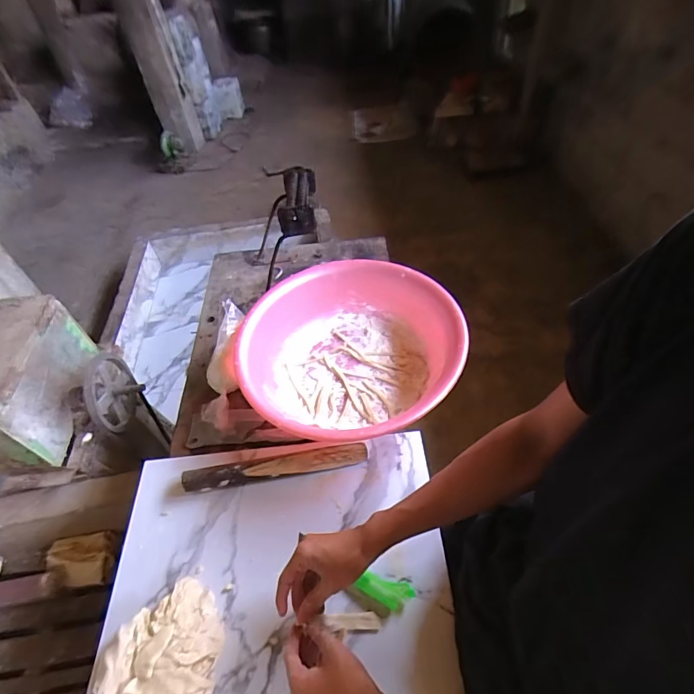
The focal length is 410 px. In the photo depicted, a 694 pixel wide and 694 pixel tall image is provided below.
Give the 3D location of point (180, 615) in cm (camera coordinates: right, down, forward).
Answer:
(-22.7, 36.5, 56.2)

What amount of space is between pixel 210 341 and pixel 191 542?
0.457 meters

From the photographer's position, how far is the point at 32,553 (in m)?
1.029

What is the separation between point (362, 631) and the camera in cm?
54.7

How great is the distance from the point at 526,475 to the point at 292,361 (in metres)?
0.539

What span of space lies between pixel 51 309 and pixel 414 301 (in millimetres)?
875

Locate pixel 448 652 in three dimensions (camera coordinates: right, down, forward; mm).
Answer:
(131, 393, 531)

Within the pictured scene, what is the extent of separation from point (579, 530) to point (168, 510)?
2.014ft

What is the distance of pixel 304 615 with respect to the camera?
0.500 meters

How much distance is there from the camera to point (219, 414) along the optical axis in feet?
2.611

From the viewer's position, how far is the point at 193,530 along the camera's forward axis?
25.98 inches

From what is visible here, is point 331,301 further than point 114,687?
Yes

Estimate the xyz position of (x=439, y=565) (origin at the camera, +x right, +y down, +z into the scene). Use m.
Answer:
(0.131, 0.310, 0.585)

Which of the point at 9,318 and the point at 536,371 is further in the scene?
the point at 536,371

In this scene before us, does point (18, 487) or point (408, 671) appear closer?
point (408, 671)

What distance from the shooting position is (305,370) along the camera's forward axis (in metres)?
0.860

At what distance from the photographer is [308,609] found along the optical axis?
0.499 meters

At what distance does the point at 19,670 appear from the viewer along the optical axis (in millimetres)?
892

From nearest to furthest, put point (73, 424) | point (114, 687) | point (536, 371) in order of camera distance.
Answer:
point (114, 687)
point (73, 424)
point (536, 371)

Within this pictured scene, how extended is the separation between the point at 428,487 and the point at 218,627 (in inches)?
13.75

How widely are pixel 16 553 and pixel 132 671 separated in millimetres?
755

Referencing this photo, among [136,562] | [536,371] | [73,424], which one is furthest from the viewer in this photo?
[536,371]

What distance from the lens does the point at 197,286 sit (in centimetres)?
240.8
